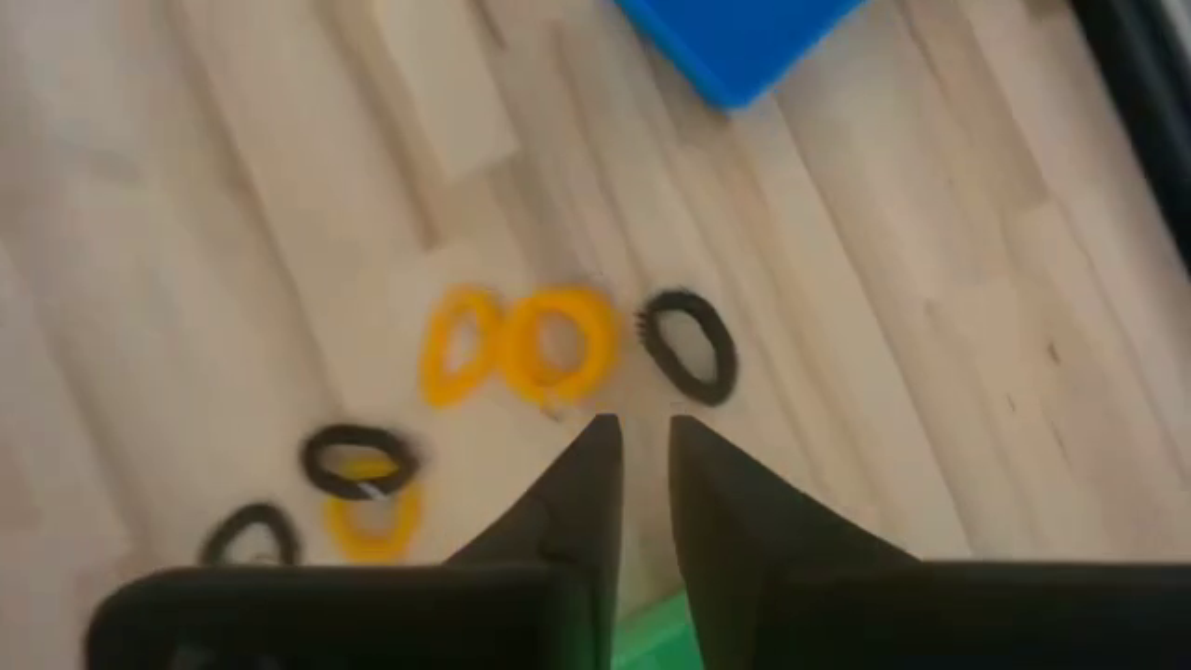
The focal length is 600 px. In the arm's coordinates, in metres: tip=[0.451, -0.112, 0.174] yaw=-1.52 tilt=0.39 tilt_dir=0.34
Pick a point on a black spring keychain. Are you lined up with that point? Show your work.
Black spring keychain: at (704, 391)
Where the gripper would land: (655, 382)
Gap right in the picture ≈ 0.023 m
Gap up in the picture ≈ -0.004 m
Picture right, in the arm's axes = (cos(yaw), sin(yaw)) = (cos(-1.52), sin(-1.52)) = (0.051, -0.999)
Picture up, in the arm's axes = (-sin(yaw), cos(yaw)) = (0.999, 0.051)
Move = gap right × picture right + gap up × picture up = 0.023 × (0.051, -0.999) + (-0.004) × (0.999, 0.051) = (-0.003, -0.023) m
Goal = tip + move = (0.451, -0.112) + (-0.003, -0.023) = (0.448, -0.135) m
Length of the move = √((-0.003)² + (-0.023)²) = 0.023 m
Lined up (within 0.02 m)? 0.023 ≥ 0.02, so no
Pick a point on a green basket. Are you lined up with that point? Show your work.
Green basket: at (663, 620)
Where the gripper would land: (655, 382)
Gap right in the picture ≈ 0.004 m
Gap up in the picture ≈ -0.103 m
Picture right, in the arm's axes = (cos(yaw), sin(yaw)) = (cos(-1.52), sin(-1.52)) = (0.051, -0.999)
Picture up, in the arm's axes = (-sin(yaw), cos(yaw)) = (0.999, 0.051)
Move = gap right × picture right + gap up × picture up = 0.004 × (0.051, -0.999) + (-0.103) × (0.999, 0.051) = (-0.103, -0.009) m
Goal = tip + move = (0.451, -0.112) + (-0.103, -0.009) = (0.348, -0.121) m
Length of the move = √((-0.103)² + (-0.009)²) = 0.103 m
Lined up (within 0.02 m)? 0.103 ≥ 0.02, so no
